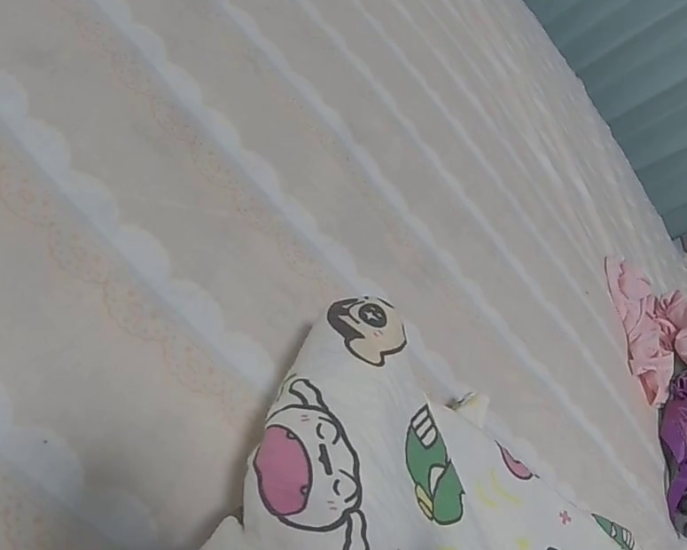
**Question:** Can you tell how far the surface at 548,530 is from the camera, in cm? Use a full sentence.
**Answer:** The surface at 548,530 has a depth from the camera of 19.3 centimetres.

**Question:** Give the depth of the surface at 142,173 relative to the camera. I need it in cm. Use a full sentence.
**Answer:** From the lens, the surface at 142,173 is about 18.9 centimetres away.

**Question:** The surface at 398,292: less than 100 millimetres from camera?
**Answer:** No

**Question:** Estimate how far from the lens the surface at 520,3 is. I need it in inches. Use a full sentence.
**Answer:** Along the camera's viewing axis, the surface at 520,3 is 37.1 inches out.

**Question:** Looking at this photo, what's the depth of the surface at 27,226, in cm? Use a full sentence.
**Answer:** In camera coordinates, the surface at 27,226 has a depth of 15.1 centimetres.

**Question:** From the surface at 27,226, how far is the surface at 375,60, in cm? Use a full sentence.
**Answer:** In the real scene, the surface at 27,226 and the surface at 375,60 are separated by 28.6 centimetres, point to point.

